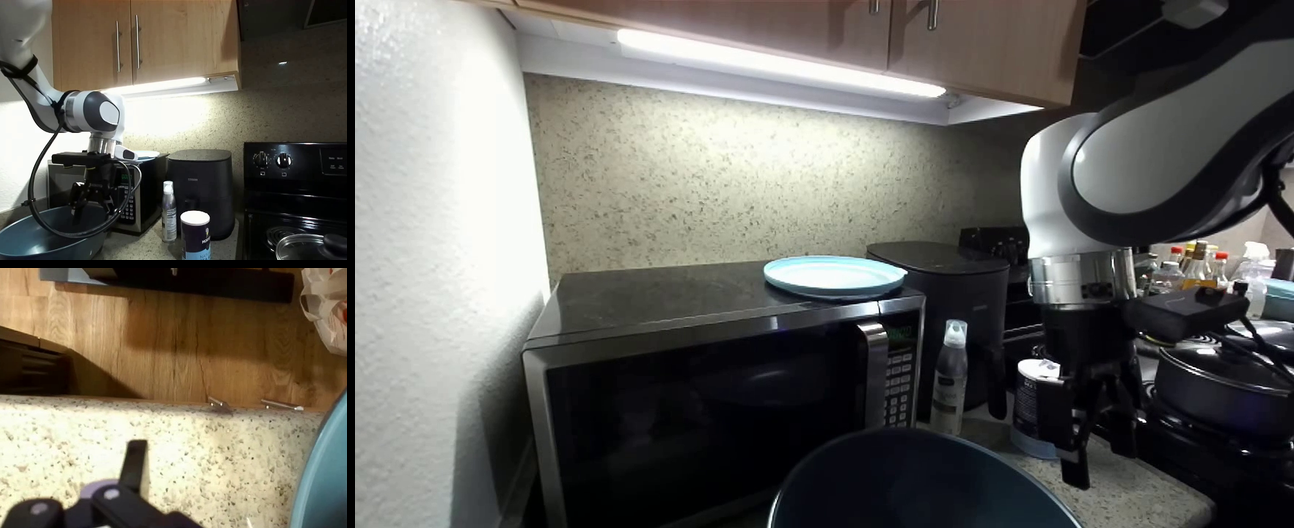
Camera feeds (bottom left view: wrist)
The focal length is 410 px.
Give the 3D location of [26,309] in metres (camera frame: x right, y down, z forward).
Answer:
(-0.407, -0.245, 1.148)

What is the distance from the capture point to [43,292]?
1145mm

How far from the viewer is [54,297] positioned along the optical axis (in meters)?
1.15

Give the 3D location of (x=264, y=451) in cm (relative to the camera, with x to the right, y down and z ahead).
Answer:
(7.3, 4.3, 32.1)

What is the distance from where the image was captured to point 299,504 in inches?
7.71

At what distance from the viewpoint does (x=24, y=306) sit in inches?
45.18

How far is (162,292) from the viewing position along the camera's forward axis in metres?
1.14

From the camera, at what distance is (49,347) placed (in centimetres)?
96.9

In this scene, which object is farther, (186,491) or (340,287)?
(340,287)

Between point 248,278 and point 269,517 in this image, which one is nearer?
point 269,517

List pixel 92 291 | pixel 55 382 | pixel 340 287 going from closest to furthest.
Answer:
1. pixel 340 287
2. pixel 55 382
3. pixel 92 291

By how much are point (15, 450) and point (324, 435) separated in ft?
0.77

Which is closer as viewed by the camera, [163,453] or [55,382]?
[163,453]

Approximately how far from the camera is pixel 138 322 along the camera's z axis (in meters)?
1.14

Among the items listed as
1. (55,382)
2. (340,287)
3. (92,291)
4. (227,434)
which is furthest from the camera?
(92,291)

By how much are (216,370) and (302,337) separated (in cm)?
25.5

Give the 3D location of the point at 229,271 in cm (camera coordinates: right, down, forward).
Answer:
(14.6, -32.6, 106.0)

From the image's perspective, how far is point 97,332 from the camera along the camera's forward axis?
3.766 feet

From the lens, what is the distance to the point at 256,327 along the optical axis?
3.740ft

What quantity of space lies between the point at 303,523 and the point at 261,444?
120 millimetres

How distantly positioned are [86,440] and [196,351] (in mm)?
851

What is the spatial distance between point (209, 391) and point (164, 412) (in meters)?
0.84

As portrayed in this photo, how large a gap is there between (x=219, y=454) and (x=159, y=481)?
5.3cm
